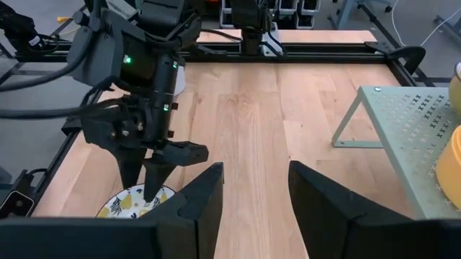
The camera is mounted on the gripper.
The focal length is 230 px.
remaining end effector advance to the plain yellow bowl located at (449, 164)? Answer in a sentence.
Measured along the approach axis, the fingertips are short of the plain yellow bowl located at (449, 164) by 10.0 cm.
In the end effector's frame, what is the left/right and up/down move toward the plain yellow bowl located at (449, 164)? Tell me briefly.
Go 19.8 cm to the right and 5.2 cm down.
